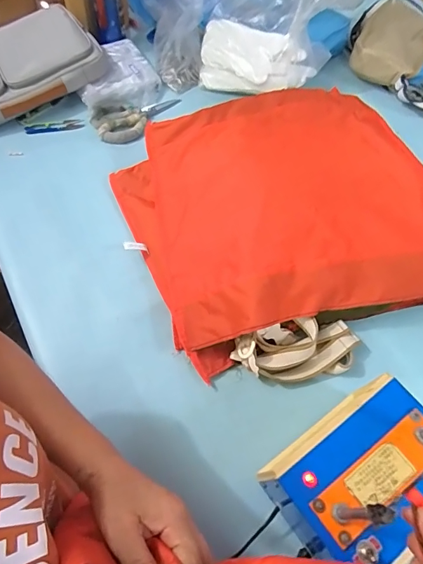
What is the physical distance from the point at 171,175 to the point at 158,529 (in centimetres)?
50.0

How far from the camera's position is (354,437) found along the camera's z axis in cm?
43.6

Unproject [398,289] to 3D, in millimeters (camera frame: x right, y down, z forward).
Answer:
(260, 9, 587)

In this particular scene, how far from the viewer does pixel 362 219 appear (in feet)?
1.92

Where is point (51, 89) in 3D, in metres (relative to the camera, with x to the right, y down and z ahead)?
(-0.309, -0.369, 0.716)

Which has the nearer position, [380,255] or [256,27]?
[380,255]

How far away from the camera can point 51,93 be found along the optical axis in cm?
72.1

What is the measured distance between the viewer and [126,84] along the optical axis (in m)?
0.77

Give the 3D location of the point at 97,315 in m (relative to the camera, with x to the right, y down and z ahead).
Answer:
(-0.183, 0.052, 0.615)

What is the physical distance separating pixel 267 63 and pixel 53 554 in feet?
2.74

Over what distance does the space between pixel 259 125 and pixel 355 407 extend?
1.391 feet

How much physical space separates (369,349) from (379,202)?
0.699 ft

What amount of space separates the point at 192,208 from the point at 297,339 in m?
0.25

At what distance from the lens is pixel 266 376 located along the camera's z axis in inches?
22.54

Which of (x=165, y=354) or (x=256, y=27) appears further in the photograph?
(x=256, y=27)

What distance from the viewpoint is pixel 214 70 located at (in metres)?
0.82

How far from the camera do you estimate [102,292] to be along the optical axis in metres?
0.63

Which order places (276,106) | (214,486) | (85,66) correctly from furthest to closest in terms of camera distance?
1. (85,66)
2. (276,106)
3. (214,486)

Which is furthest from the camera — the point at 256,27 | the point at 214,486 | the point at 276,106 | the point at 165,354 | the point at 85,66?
the point at 256,27

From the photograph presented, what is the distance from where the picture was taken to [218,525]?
485mm

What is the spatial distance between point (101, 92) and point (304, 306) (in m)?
0.57

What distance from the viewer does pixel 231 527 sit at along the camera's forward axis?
483mm

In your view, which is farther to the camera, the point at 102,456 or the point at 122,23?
the point at 122,23
